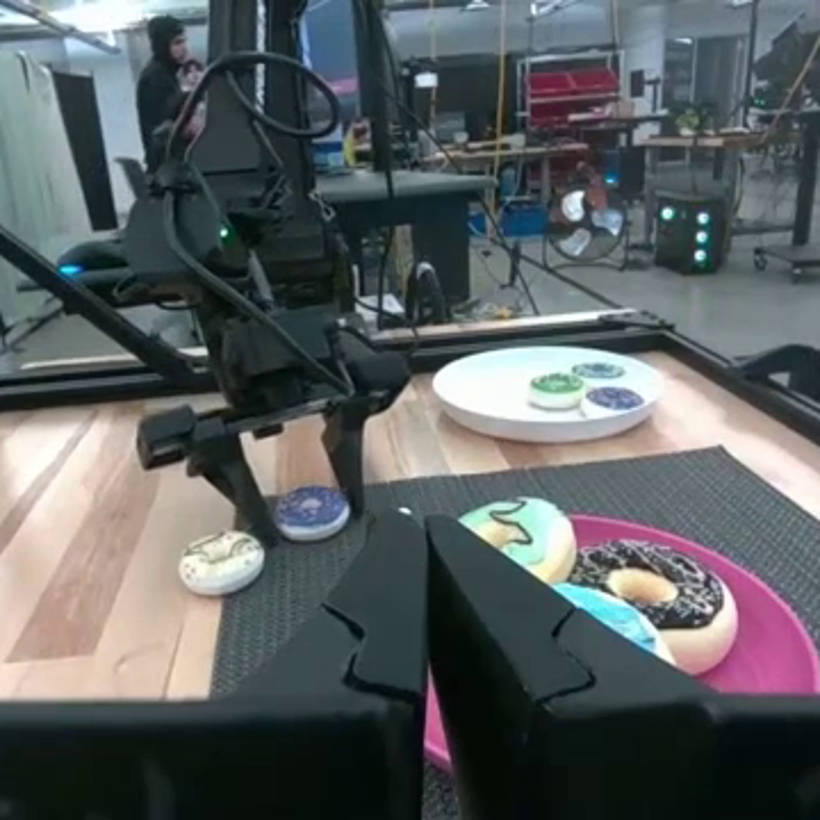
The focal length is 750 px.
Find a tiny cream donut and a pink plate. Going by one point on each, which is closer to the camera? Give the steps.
Tiny cream donut: pixel (219, 568), depth ≈ 42.2 cm
Pink plate: pixel (771, 663), depth ≈ 31.0 cm
Compare the depths: 31.0 < 42.2
Closer to the camera: pink plate
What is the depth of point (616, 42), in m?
3.52
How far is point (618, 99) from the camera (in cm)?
361.0
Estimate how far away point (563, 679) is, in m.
0.06
